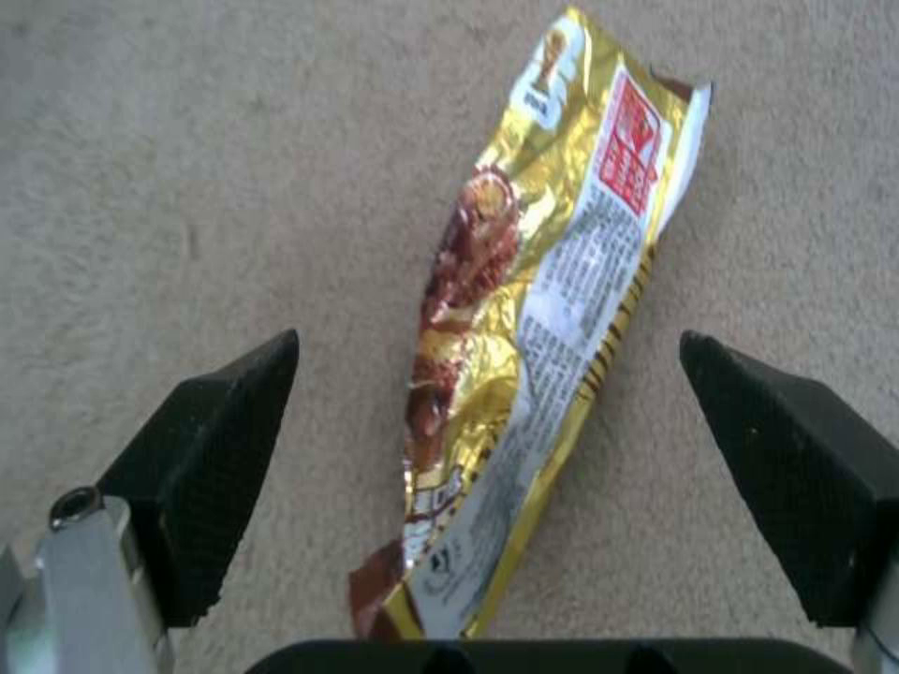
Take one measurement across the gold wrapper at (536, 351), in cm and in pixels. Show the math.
Actual span ≈ 6.5 cm
Edge pixels: (421, 302), (602, 380)
Apparent span = √((602 - 421)² + (380 - 302)²) = 197 px
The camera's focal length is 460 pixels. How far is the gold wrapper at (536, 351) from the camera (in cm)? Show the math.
Distance from the camera = focal length × actual span / apparent span = 460 × 6.5 / 197 = 15.2 cm
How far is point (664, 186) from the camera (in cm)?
17.0
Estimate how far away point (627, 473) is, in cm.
16.2
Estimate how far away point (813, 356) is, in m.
0.166
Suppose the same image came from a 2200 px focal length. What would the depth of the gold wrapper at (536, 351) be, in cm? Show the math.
Distance from the camera = focal length × actual span / apparent span = 2200 × 6.5 / 197 = 72.6 cm
